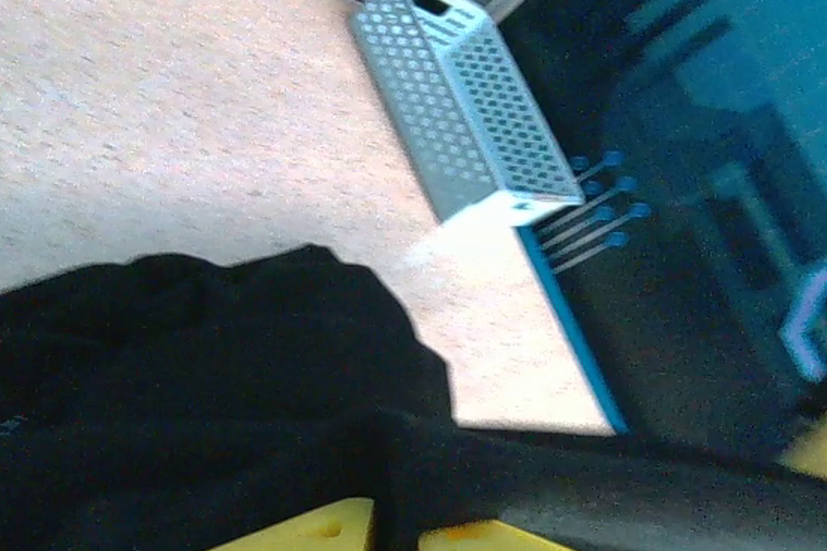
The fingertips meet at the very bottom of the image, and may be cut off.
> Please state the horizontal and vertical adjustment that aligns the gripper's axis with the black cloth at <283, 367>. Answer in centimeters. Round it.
left 5; down 8
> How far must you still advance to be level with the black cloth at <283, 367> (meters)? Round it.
0.18
